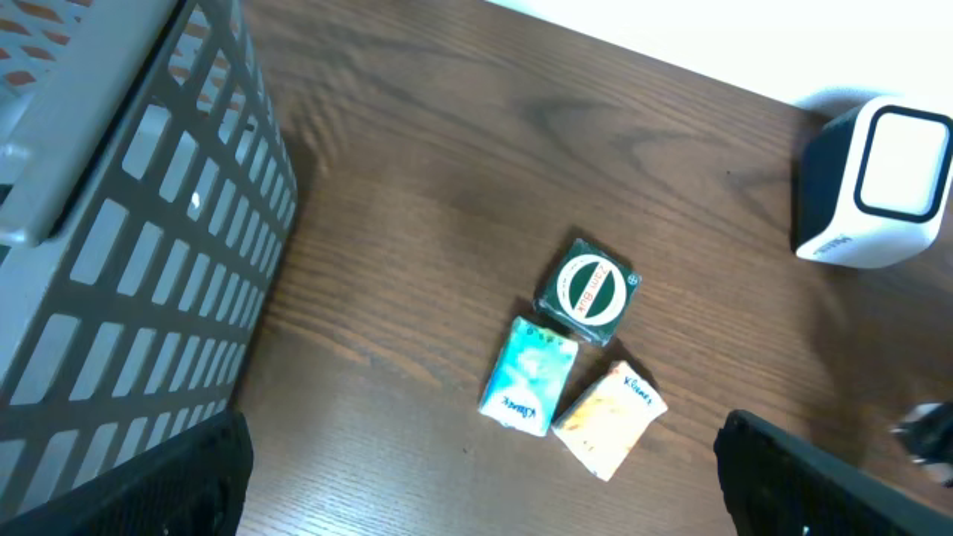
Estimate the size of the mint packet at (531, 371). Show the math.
Real span ≈ 7.6 cm
Opposite edges: (510, 426), (548, 329)
Span in pixels = √((548 - 510)² + (426 - 329)²) = 104 px
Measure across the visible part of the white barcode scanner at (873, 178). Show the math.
Real span ≈ 14.2 cm
Opposite edges: (866, 267), (881, 97)
Span in pixels = √((881 - 866)² + (267 - 97)²) = 171 px
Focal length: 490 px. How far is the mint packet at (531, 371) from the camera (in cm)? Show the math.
Depth = focal length × real span / span in pixels = 490 × 7.6 / 104 = 35.8 cm
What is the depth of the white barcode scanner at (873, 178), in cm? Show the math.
Depth = focal length × real span / span in pixels = 490 × 14.2 / 171 = 40.7 cm
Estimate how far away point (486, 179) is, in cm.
41.8
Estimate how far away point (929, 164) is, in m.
0.375
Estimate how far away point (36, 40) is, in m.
0.305
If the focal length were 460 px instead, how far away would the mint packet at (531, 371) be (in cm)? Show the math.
Depth = focal length × real span / span in pixels = 460 × 7.6 / 104 = 33.6 cm
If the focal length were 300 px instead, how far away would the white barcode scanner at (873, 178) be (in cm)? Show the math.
Depth = focal length × real span / span in pixels = 300 × 14.2 / 171 = 24.9 cm
